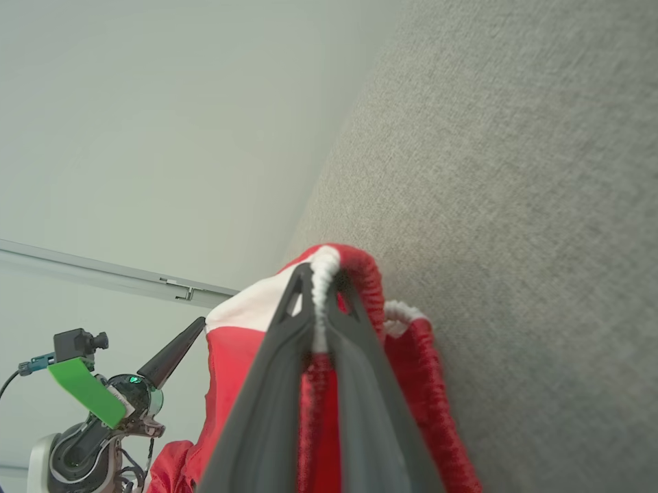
From this vantage point, how far off is the spot at pixel (510, 409)?

3.8 inches

please estimate depth for the spot at pixel (242, 63)

19.7 inches

From this vantage point, how far off is the spot at pixel (465, 315)?

4.6 inches

Judging from the image, how far is the spot at pixel (486, 254) from the spot at pixel (465, 315)?

0.8 inches

How far off is the spot at pixel (532, 223) from the spot at pixel (645, 137)?

1.3 inches

closest to cam between the spot at pixel (352, 234) and the spot at pixel (532, 223)?

the spot at pixel (532, 223)

